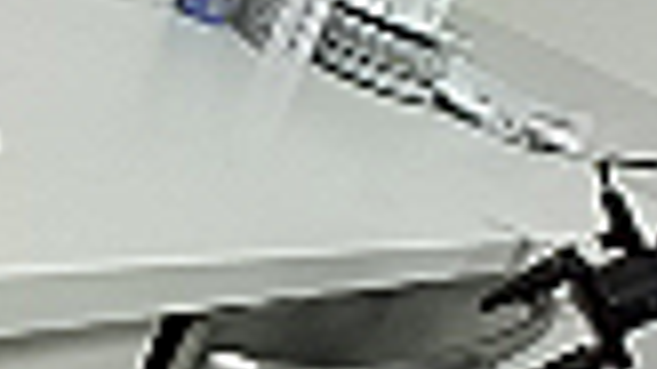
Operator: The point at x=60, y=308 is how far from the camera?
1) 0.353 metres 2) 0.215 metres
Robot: 1)
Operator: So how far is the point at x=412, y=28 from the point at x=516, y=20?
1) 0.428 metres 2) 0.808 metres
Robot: 1)
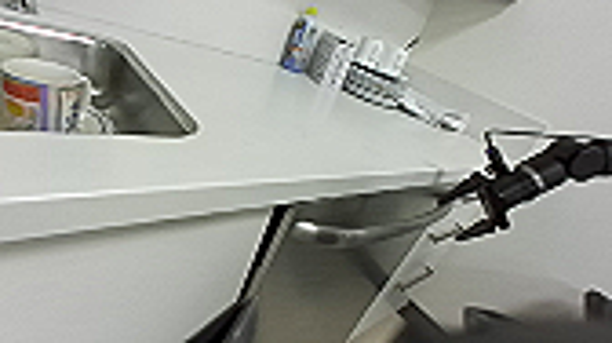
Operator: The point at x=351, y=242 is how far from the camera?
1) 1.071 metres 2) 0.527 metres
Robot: 2)
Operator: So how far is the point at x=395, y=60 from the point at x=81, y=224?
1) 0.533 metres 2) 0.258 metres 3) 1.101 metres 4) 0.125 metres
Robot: 3)
